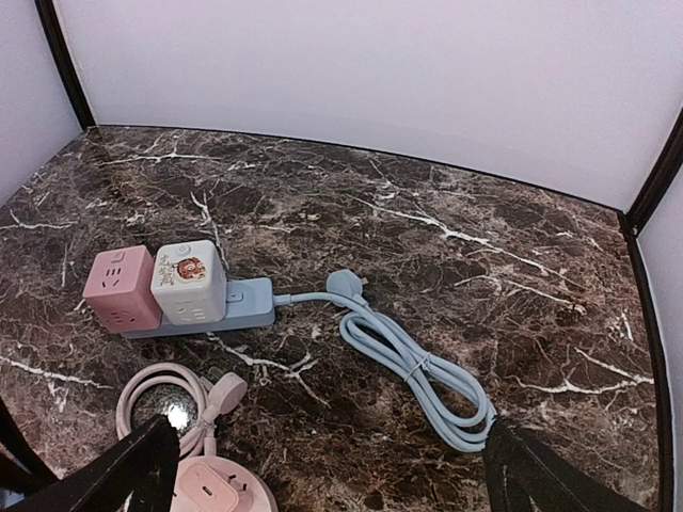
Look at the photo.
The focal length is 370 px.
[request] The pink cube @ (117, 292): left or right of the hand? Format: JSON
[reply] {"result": "left"}
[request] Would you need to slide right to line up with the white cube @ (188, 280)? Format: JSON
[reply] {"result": false}
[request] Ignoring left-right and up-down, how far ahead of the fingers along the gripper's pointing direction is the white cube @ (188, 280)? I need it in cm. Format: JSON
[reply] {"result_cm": 19.1}
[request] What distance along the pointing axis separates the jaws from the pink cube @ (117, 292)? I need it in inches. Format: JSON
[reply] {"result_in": 7.0}
